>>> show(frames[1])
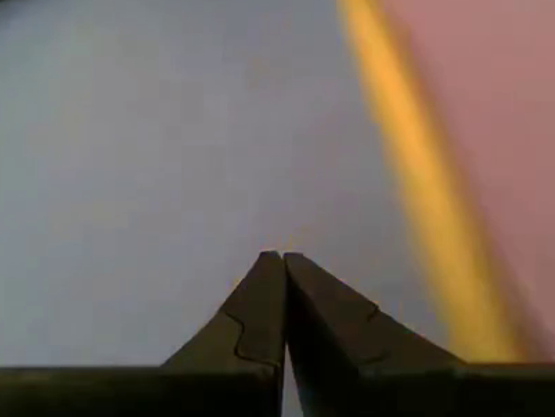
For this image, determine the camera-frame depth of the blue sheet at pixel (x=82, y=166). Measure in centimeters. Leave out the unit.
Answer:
16.6
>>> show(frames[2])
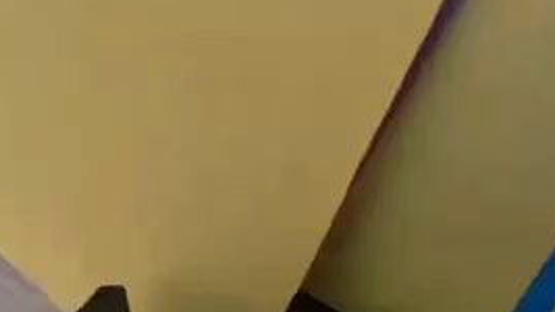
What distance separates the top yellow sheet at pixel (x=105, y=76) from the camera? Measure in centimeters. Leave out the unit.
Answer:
12.0
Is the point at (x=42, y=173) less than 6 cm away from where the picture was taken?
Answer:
No.
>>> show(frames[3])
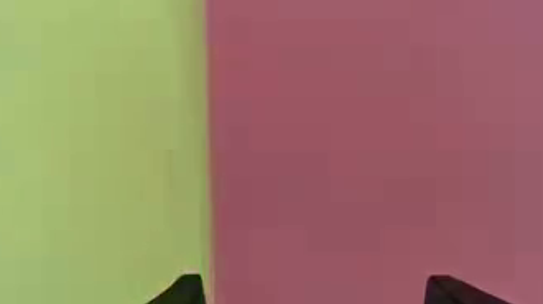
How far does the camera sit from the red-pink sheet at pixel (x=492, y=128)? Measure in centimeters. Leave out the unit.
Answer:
13.1
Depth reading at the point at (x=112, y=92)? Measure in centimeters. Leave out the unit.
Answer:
12.6
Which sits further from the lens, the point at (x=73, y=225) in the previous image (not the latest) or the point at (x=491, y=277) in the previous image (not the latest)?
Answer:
point at (x=73, y=225) in the previous image (not the latest)
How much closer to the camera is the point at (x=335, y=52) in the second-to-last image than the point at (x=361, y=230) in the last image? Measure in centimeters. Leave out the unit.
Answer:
3.0
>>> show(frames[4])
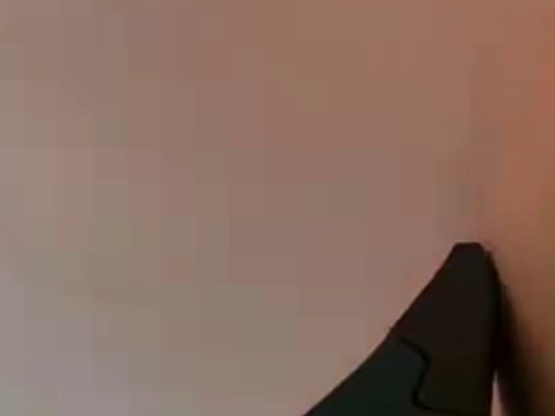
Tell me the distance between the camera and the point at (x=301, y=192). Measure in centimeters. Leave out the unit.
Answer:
11.6
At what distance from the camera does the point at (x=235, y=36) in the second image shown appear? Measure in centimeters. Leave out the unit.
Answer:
10.8
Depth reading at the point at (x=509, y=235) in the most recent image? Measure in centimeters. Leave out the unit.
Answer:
11.7
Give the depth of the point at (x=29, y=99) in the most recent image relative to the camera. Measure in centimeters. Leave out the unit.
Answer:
10.9
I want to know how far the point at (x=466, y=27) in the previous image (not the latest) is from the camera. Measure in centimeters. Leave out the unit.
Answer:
12.9
